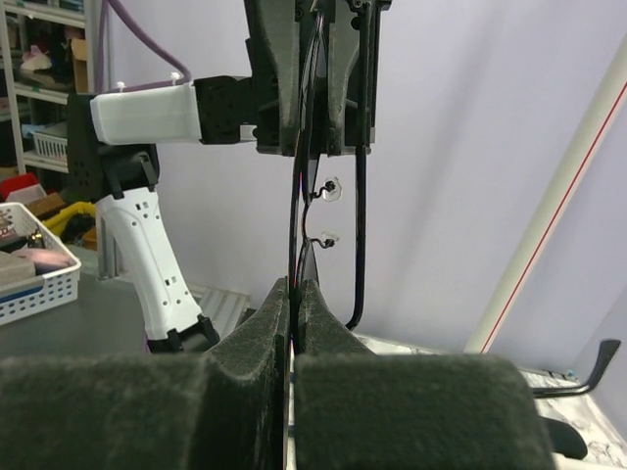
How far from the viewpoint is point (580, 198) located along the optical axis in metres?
0.69

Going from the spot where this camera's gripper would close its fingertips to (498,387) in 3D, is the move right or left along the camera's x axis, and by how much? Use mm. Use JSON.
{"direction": "right", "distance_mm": 21}

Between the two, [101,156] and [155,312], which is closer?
[101,156]

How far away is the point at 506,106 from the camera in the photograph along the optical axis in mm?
631

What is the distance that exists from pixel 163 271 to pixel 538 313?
2.449ft

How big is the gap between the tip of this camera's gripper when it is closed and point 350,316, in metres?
0.71

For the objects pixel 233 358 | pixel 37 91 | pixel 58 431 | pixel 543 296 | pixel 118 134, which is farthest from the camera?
pixel 37 91

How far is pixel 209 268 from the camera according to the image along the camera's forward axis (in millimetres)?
821

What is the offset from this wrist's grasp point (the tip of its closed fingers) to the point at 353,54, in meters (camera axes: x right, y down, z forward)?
(0.023, -0.108, 0.034)

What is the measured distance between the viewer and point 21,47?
2015 millimetres

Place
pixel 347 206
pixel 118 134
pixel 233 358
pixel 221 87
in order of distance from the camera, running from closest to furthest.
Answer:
pixel 233 358
pixel 221 87
pixel 118 134
pixel 347 206

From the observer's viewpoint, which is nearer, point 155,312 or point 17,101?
point 155,312

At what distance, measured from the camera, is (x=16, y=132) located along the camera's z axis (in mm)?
2154

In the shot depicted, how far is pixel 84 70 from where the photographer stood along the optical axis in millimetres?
1956

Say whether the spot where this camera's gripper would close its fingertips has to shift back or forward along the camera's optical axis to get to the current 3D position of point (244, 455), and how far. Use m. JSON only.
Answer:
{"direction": "back", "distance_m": 0.093}

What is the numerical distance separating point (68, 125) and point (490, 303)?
538mm

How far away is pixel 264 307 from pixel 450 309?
77.7cm

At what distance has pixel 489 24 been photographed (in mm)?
585

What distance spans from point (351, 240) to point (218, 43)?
0.42 meters

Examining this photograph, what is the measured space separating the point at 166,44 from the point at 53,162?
2098 mm

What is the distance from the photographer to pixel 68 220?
211.9 centimetres

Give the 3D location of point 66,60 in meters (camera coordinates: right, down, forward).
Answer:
(-1.336, -0.948, 2.023)

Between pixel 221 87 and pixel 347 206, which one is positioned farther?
pixel 347 206

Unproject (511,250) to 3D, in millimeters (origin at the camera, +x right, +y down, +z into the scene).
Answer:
(380, 24, 744)

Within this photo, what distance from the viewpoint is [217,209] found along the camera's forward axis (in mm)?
755

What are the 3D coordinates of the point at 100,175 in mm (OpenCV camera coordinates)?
(-252, -72, 444)

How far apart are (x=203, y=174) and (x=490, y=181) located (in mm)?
529
